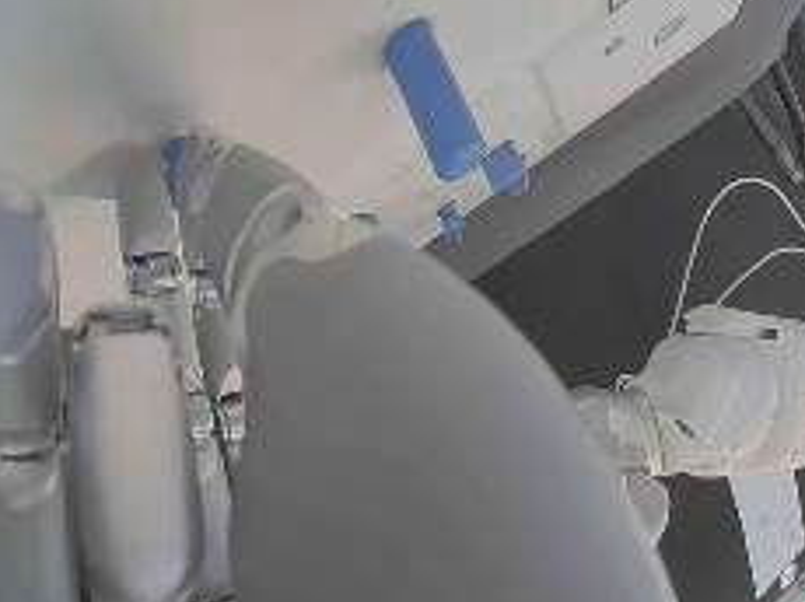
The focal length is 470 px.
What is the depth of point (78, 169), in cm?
12.8
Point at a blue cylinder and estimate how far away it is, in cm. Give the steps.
Position in the image: (456, 148)
Opposite edges: (403, 28), (467, 172)
Size in pixels = sqrt((467 - 403)**2 + (172 - 28)**2) = 158 px
Real size ~ 4.2 cm
Depth = focal length * real size / size in pixels = 470 * 4.2 / 158 = 12.5 cm
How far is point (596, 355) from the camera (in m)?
0.701
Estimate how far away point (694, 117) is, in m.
0.504
